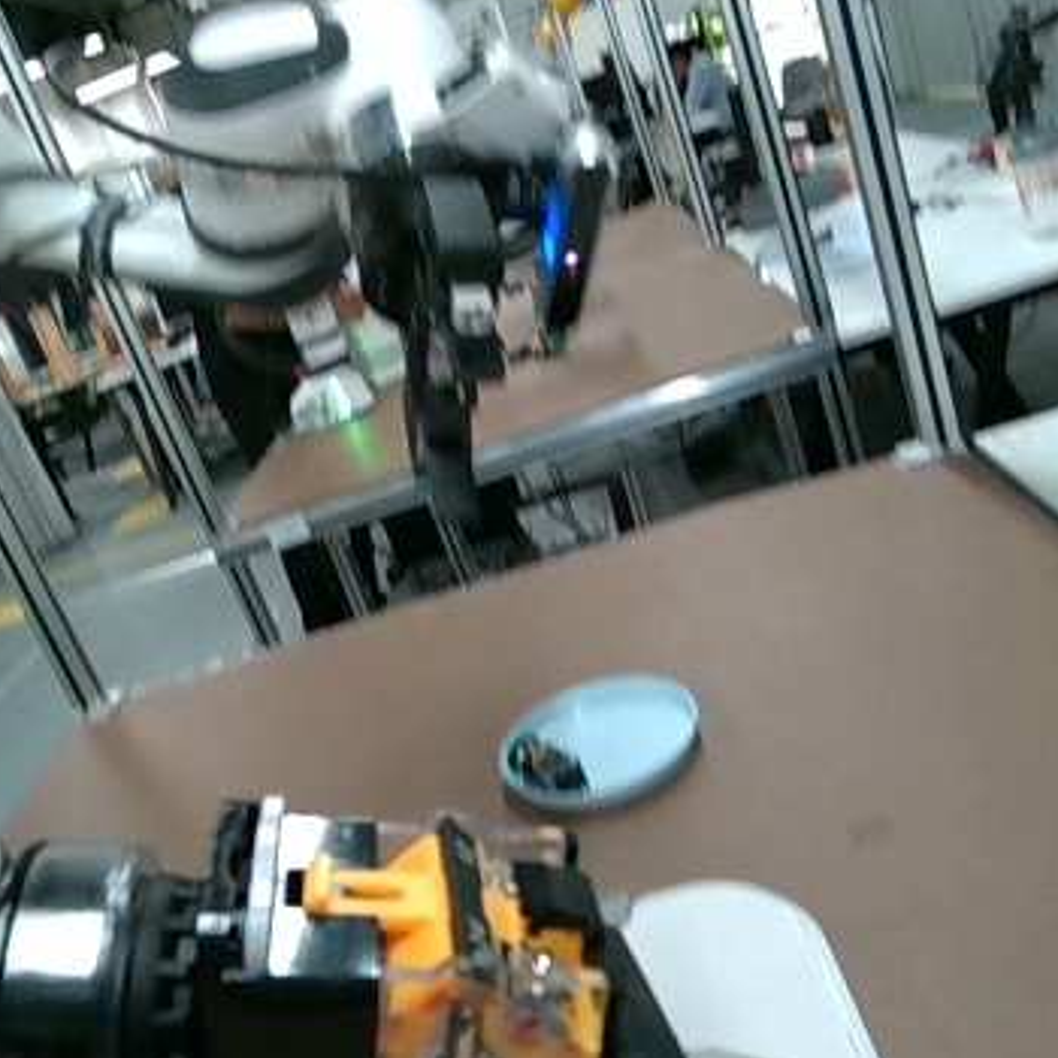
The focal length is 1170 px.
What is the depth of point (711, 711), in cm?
105.1
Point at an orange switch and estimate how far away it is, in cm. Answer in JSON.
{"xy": [460, 1029], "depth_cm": 11.9}
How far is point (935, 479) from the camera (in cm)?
131.2
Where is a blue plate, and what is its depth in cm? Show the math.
Pixel: (600, 742)
Opposite edges: (501, 770), (700, 720)
Span in pixels = sqrt((700 - 501)^2 + (770 - 720)^2) = 205 px
Physical span: about 18.2 cm
Distance from the camera = focal length * physical span / span in pixels = 1170 * 18.2 / 205 = 103.9 cm
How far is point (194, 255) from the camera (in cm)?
71.9
